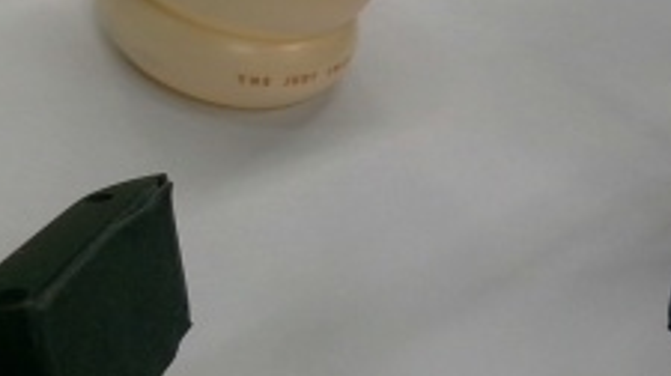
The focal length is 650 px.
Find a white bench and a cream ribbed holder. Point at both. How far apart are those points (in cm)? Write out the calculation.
White bench: at (433, 368), depth ~ 21.1 cm
Cream ribbed holder: at (237, 10), depth ~ 20.7 cm
Gap in the image plane ~ 13.2 cm
Depth gap = 21.1 - 20.7 = 0.4 cm
Total distance = sqrt(gap in the image plane**2 + depth gap**2) = sqrt(13.2**2 + 0.4**2) = 13.2 cm
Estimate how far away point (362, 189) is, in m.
0.247
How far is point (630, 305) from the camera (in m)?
0.263
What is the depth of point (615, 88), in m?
0.365
